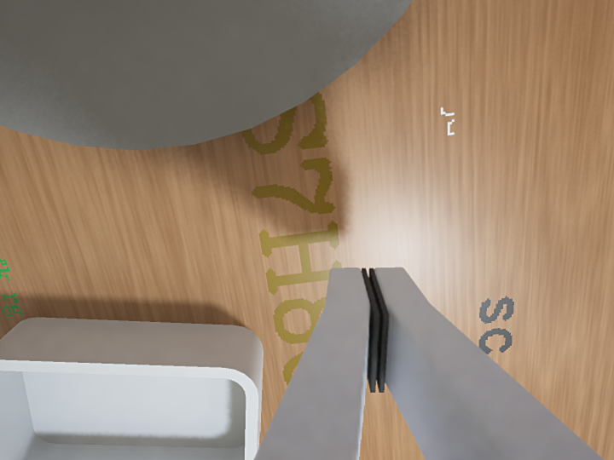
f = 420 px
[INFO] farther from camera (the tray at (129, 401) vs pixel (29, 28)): The tray at (129, 401)
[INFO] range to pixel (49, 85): 4.5 in
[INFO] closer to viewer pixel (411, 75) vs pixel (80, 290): Pixel (411, 75)
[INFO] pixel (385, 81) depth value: 5.1 in
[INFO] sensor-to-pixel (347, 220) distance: 5.7 in
